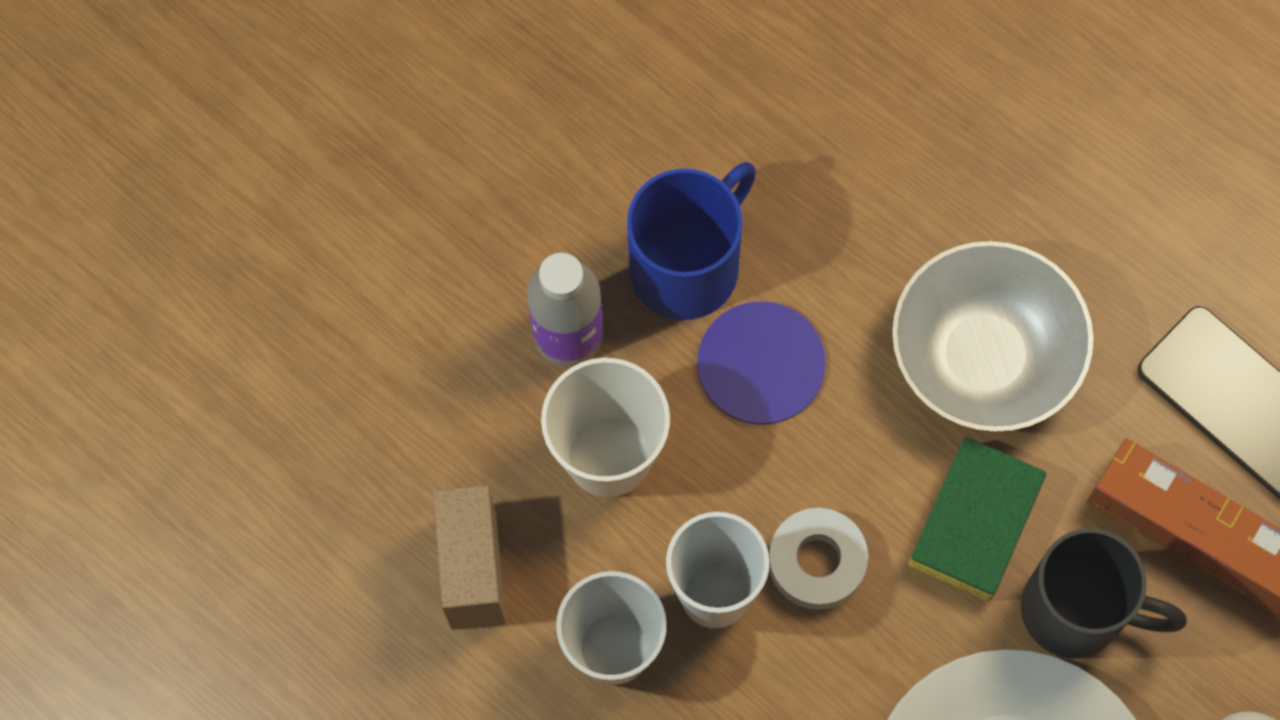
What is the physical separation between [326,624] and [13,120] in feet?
1.54

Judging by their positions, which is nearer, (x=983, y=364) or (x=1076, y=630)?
(x=1076, y=630)

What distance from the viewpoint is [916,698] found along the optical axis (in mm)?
1681

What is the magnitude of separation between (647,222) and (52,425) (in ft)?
1.52

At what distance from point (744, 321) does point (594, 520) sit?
0.19 m

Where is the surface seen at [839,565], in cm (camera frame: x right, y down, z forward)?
(14.2, 14.6, 171.2)

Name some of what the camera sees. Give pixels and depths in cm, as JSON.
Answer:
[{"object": "coaster", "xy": [761, 362], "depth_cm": 177.5}, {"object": "mug", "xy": [1090, 595], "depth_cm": 171.8}]

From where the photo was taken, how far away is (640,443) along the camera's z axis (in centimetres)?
175.7

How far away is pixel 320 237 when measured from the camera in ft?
5.95

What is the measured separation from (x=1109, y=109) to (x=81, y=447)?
813 millimetres

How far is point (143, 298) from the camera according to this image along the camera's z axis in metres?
1.80

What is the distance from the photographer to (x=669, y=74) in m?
1.85

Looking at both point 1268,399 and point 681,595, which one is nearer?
point 681,595

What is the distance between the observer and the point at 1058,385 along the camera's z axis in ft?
5.73

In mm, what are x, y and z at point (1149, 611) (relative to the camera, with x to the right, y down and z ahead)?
(348, 172, 1645)

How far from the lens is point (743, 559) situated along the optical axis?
1691 mm

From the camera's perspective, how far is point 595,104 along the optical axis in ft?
6.05
